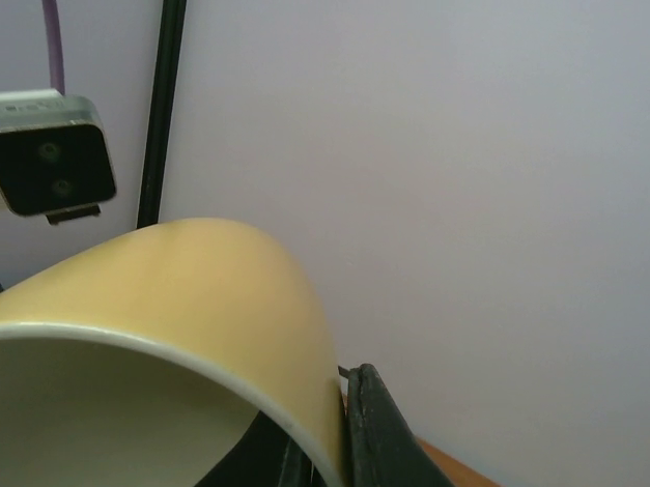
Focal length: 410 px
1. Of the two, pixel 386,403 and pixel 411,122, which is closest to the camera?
pixel 386,403
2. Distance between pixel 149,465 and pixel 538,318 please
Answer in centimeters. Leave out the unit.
46.3
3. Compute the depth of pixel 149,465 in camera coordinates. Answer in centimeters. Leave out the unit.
12.4
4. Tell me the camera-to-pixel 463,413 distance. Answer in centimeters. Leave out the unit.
53.1
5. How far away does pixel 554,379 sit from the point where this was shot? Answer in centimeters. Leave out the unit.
47.1
